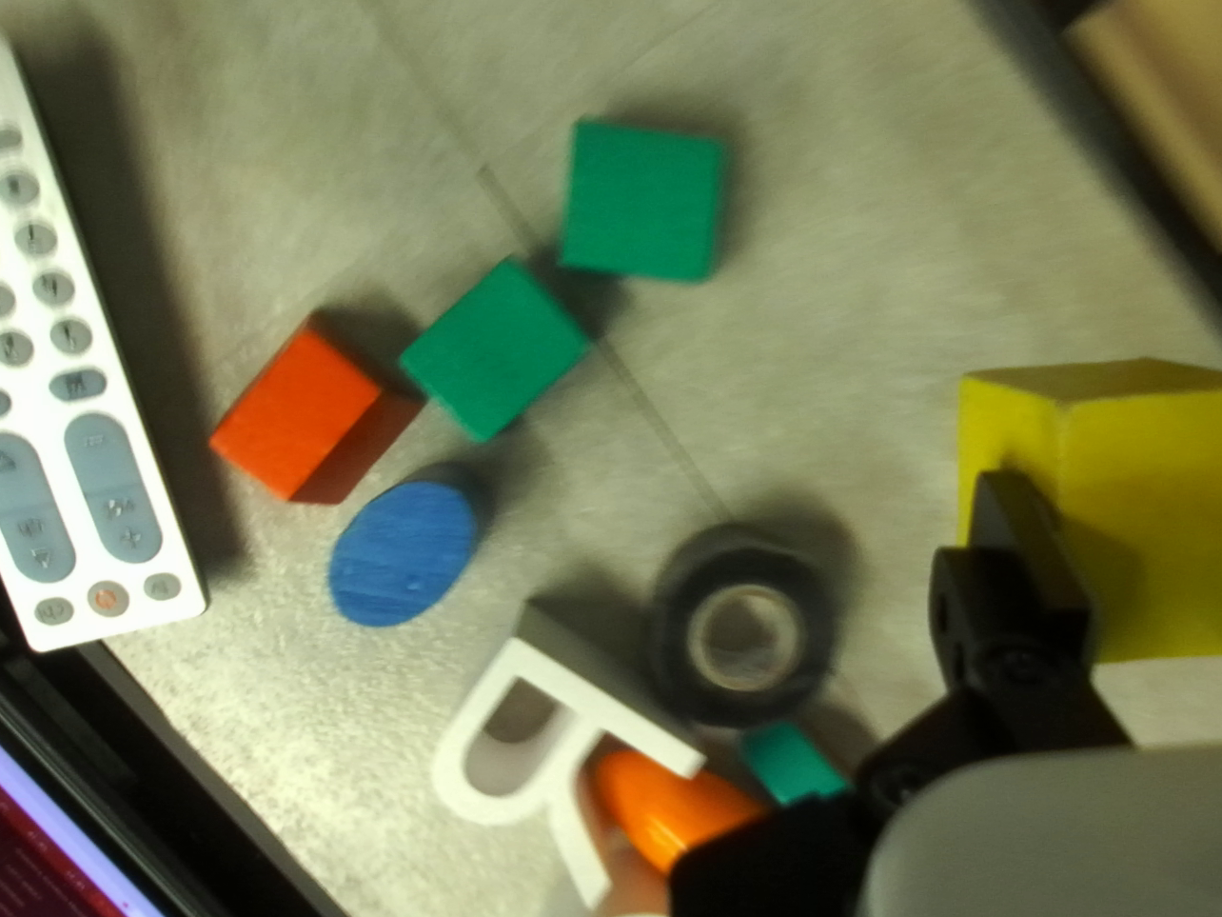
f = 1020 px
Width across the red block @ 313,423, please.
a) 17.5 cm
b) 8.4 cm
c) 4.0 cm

c

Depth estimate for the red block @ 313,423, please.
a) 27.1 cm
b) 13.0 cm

a

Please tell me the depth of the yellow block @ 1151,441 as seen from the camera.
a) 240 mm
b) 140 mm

b

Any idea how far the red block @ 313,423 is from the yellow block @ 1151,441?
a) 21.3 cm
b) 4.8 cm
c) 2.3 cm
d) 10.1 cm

a

